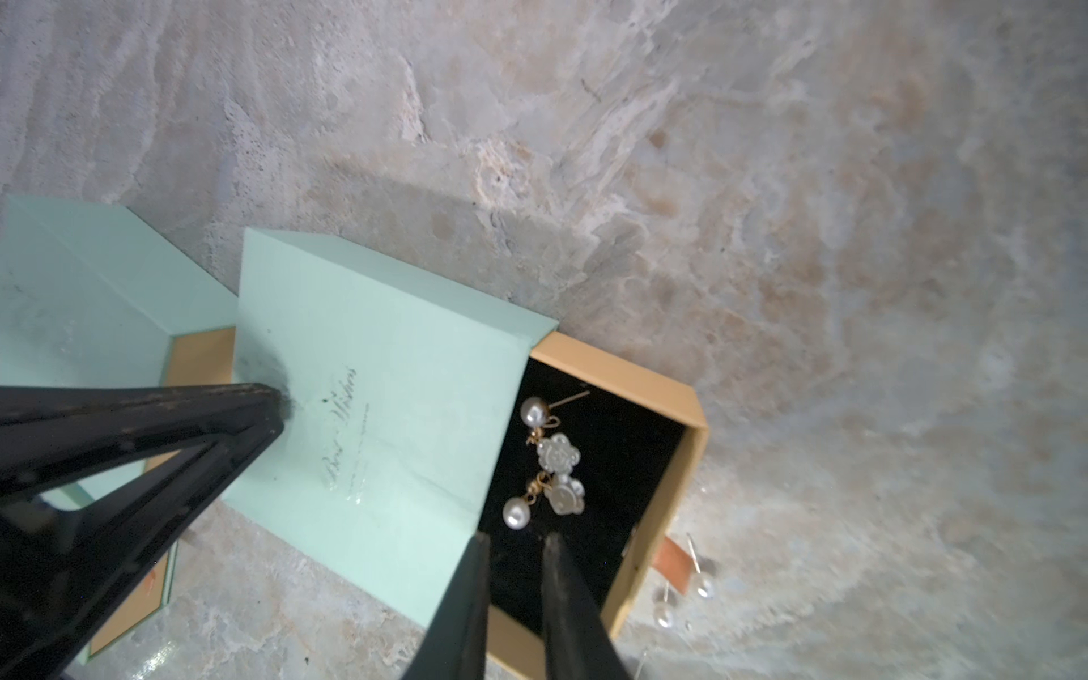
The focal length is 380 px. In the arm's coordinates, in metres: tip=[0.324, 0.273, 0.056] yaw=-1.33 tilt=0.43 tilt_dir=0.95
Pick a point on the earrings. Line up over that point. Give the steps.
Earrings: pixel (553, 459)
Where the gripper would land: (542, 512)
Gap right in the image ≈ 0.003 m
Gap up in the image ≈ 0.017 m
Image right, in the arm's axes = (cos(yaw), sin(yaw)) = (cos(-1.33), sin(-1.33)) = (0.238, -0.971)
Image up, in the arm's axes = (-sin(yaw), cos(yaw)) = (0.971, 0.238)
Move = gap right * image right + gap up * image up = 0.003 * (0.238, -0.971) + 0.017 * (0.971, 0.238) = (0.017, 0.001) m
Goal = tip + move = (0.324, 0.273) + (0.017, 0.001) = (0.341, 0.274) m
Length of the move = sqrt(0.017^2 + 0.001^2) = 0.017 m
Lined up before the move (within 0.02 m)? 0.017 < 0.02, so yes
